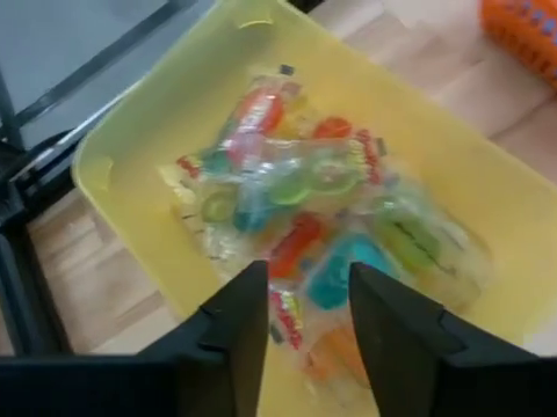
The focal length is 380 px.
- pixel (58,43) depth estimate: 1.489 m
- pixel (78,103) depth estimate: 1.384 m
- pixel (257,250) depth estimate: 0.182 m
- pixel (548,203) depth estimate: 0.181 m
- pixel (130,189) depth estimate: 0.210 m
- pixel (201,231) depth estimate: 0.200 m
